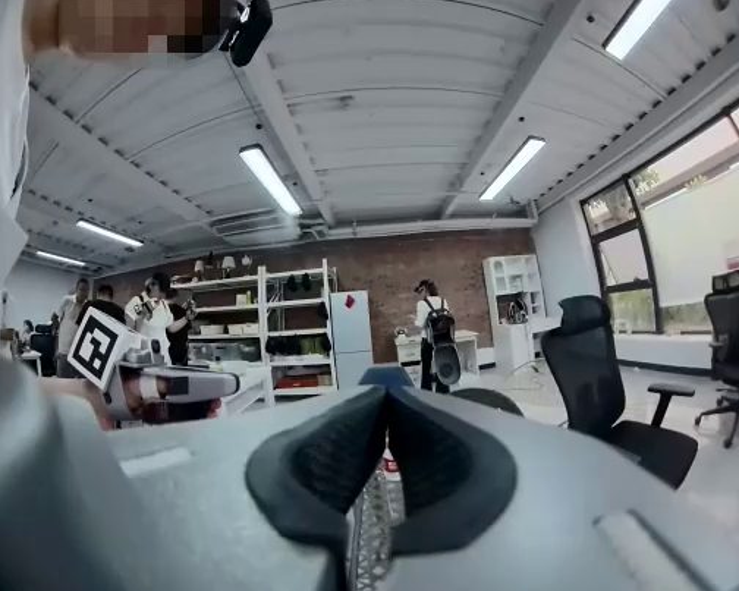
Checking: how far is the point at column 417, row 123 from my camera right now? Answer in a sentence.
Answer:
The estimated depth of the point at column 417, row 123 from the camera is 5.5 ft.
How far away does the point at column 320, row 330 sit from the point where this was shot? Answer in a sentence.
Answer:
The z-distance from the camera to the point at column 320, row 330 is 9.8 ft.
How far from the camera would you say the point at column 500, row 313 is? Answer in a sentence.
Answer:
The z-distance from the camera to the point at column 500, row 313 is 10.9 ft.
Does the point at column 500, row 383 appear deeper in the image than the point at column 374, row 110? True or false?
Answer:
True.
Distance, the point at column 361, row 370 to the point at column 417, row 123? Answer in a sentence.
Answer:
The straight-line distance between the point at column 361, row 370 and the point at column 417, row 123 is 9.8 ft.
Looking at this photo, what's the depth of the point at column 361, row 370? Answer in a sentence.
Answer:
Measured from the camera, the point at column 361, row 370 is 9.7 ft away.
How far does the point at column 315, row 386 lie from the point of view of this shot? Answer in a sentence.
Answer:
In camera coordinates, the point at column 315, row 386 has a depth of 10.0 ft.
If you stretched a string from the point at column 500, row 383 straight to the point at column 315, row 386, how long would it be? Answer in a sentence.
Answer:
The segment joining the point at column 500, row 383 and the point at column 315, row 386 has a length of 8.5 ft.
